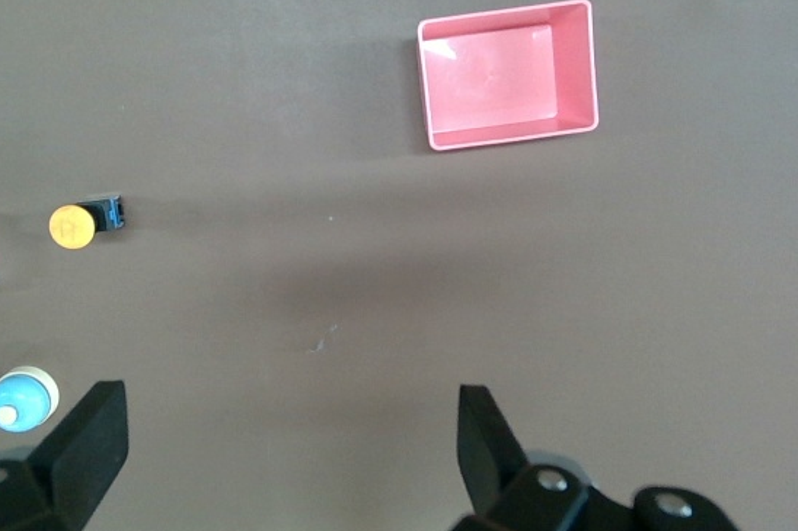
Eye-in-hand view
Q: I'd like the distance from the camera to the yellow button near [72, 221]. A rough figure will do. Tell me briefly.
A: About 48 cm from the camera.
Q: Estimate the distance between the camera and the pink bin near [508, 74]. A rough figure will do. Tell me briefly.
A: Estimated at 54 cm.
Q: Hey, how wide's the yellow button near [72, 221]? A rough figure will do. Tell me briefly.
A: Something like 4 cm.
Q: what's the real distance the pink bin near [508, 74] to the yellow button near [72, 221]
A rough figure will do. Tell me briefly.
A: The distance is about 42 cm.
